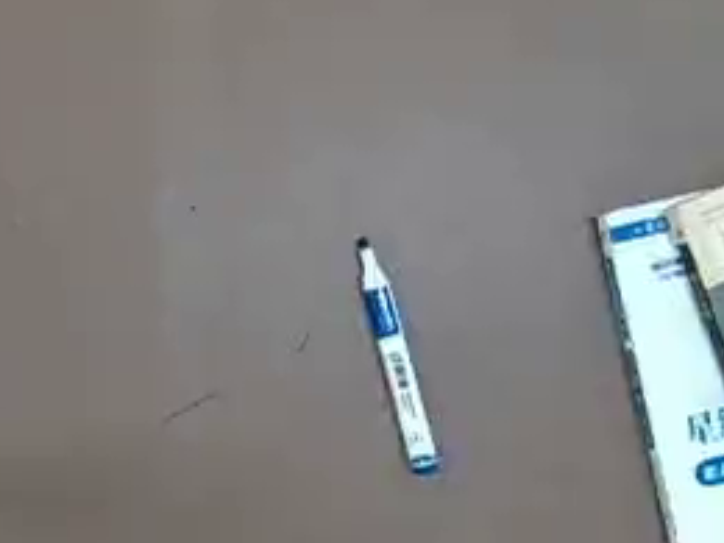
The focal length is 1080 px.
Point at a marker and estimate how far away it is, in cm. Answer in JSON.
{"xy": [380, 299], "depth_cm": 61.0}
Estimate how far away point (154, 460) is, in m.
0.613
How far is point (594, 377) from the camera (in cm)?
61.6
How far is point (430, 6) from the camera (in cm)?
61.5
